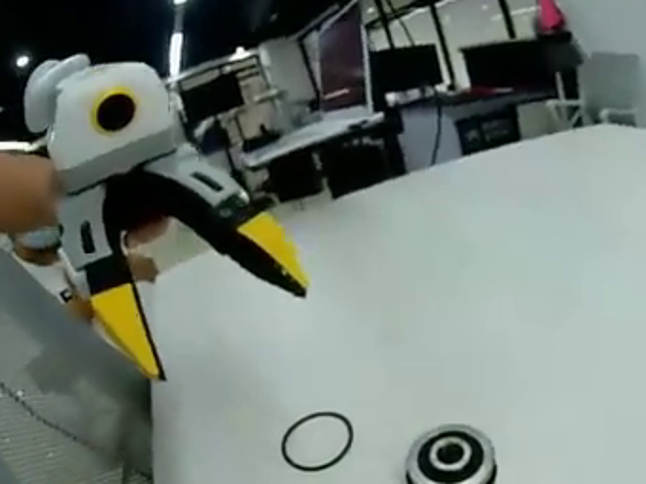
* **depth reading for pixel (257, 154) (inches):** 31.6
* **camera range to pixel (371, 74) (inches):** 26.6
* **measured distance pixel (495, 360) to pixel (371, 74) (inches):** 23.0
* **line length pixel (633, 471) to pixel (257, 154) (inches):** 31.1
